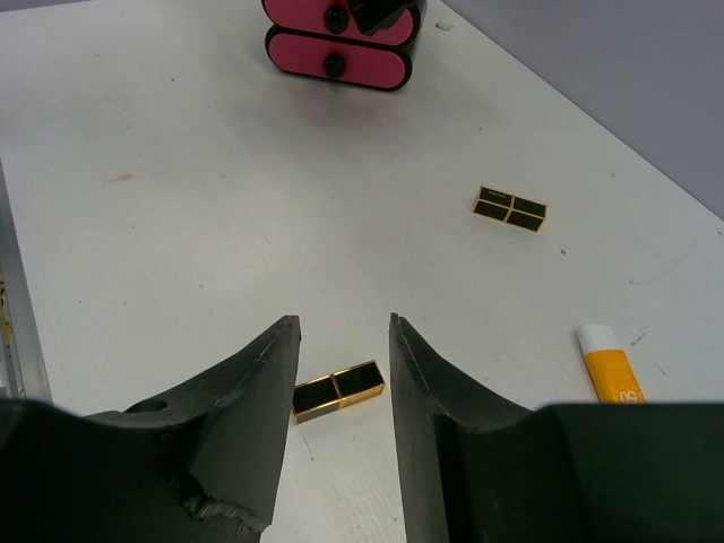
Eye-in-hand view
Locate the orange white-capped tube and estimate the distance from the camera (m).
611,368, 0.37 metres
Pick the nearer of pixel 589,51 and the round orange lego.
no round orange lego in view
